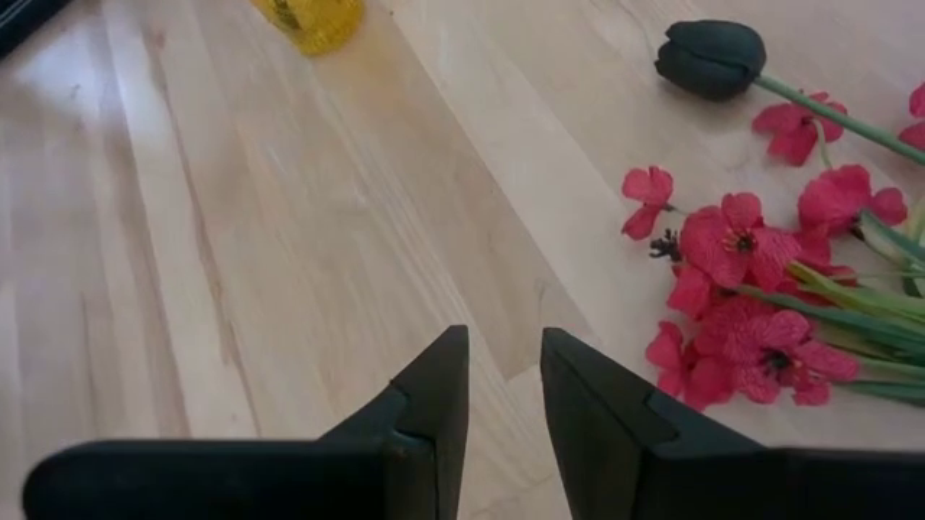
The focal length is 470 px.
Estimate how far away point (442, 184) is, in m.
0.27
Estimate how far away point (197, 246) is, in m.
0.32
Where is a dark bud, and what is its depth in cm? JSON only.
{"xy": [711, 55], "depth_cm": 21.1}
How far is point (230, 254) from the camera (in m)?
0.31
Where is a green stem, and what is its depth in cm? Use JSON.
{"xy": [769, 84], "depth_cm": 20.9}
